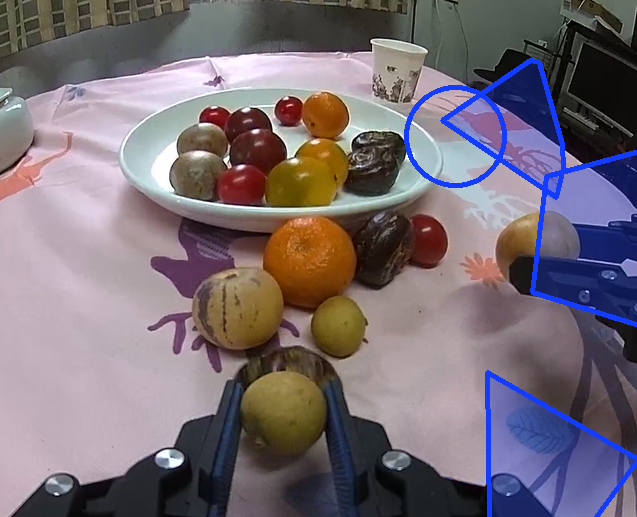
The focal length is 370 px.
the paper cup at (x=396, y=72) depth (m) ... 0.41
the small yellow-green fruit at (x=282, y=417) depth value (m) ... 0.10
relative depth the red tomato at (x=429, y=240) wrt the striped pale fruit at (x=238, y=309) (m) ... 0.07
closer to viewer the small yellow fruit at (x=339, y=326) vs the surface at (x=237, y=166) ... small yellow fruit at (x=339, y=326)
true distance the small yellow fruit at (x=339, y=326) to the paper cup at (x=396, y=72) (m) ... 0.37
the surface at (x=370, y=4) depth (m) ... 0.85
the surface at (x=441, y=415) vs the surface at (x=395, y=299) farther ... surface at (x=395, y=299)
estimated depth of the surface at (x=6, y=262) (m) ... 0.19
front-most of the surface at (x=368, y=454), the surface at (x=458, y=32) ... surface at (x=368, y=454)
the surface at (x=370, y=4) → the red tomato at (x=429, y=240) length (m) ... 0.95
